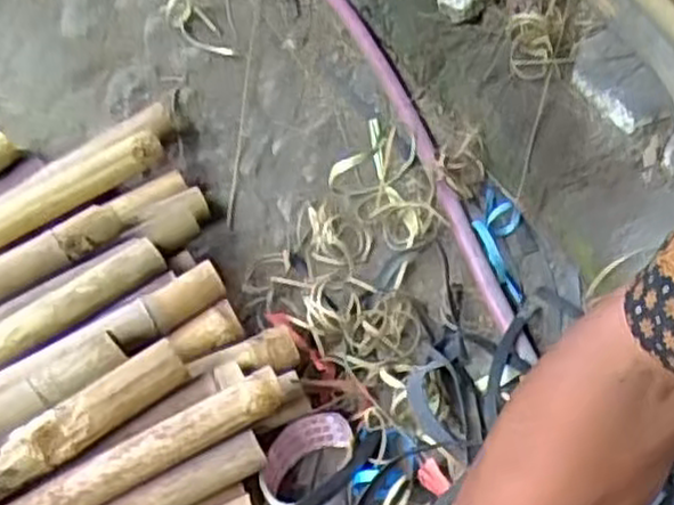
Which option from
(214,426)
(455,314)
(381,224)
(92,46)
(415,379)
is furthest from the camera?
(92,46)

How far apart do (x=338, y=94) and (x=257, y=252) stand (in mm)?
239

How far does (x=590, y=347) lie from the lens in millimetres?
377

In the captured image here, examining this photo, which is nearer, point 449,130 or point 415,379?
point 415,379

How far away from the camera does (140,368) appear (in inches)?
25.31

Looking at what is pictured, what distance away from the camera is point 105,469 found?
62.8cm

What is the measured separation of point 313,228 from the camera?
850 mm

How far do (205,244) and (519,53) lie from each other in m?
0.376

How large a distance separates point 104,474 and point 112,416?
41 mm

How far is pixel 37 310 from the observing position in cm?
71.5

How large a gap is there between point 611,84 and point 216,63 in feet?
1.488

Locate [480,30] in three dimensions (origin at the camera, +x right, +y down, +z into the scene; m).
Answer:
(0.161, -0.244, 0.961)

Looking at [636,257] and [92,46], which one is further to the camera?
[92,46]

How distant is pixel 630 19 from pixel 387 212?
0.297 metres

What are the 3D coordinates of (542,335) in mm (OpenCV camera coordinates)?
(188, 75, 761)

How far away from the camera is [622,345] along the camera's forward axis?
36.7cm

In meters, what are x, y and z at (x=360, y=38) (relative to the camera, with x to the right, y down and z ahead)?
(0.032, -0.247, 1.035)

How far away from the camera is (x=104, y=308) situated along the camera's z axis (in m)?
0.721

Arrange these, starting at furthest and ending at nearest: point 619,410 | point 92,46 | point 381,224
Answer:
point 92,46 > point 381,224 > point 619,410

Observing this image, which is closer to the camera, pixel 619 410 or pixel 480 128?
pixel 619 410

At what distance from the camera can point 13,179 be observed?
0.957 meters

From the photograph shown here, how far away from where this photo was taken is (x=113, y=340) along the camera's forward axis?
2.151ft

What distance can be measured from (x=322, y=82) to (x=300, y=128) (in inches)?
3.17
